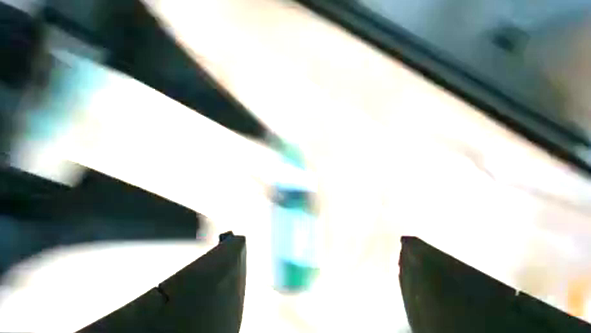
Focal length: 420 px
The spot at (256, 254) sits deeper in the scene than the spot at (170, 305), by 27.8 cm.
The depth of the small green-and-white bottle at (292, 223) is 34.1 cm.
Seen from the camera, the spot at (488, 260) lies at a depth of 30.7 cm.
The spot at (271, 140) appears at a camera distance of 35.4 cm.
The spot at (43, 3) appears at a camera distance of 12.0 cm.
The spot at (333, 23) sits 35.8 cm from the camera.
